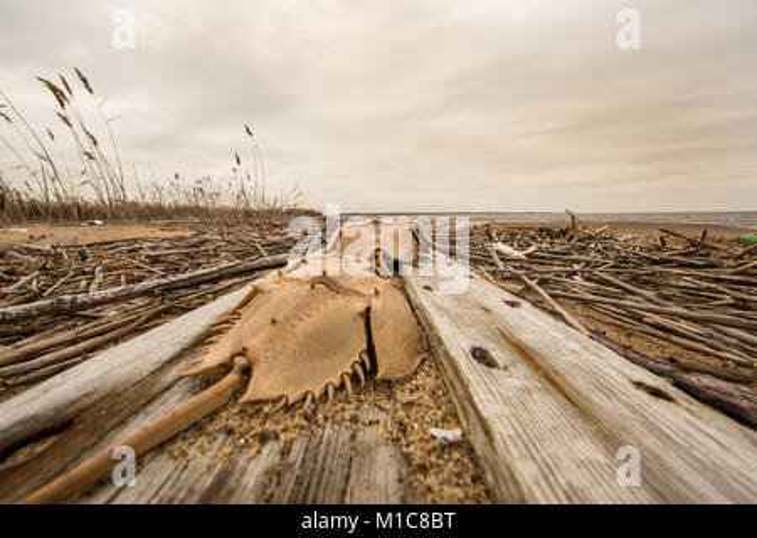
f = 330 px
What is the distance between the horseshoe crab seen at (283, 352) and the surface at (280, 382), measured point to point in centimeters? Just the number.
2.1
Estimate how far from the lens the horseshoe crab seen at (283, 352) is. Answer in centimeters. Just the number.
23.1
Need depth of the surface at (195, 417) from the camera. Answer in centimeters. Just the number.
19.3
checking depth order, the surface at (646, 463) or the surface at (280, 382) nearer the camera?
surface at (646, 463)
